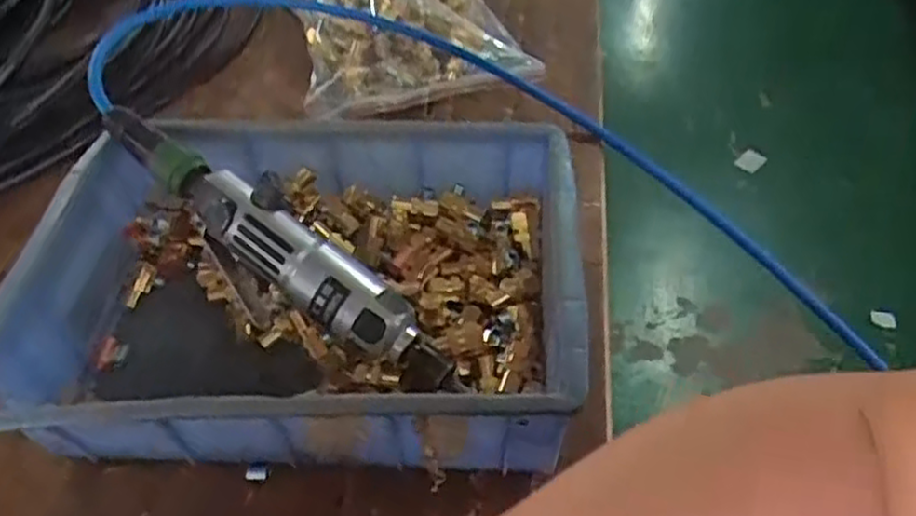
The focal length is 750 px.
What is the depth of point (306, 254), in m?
0.406
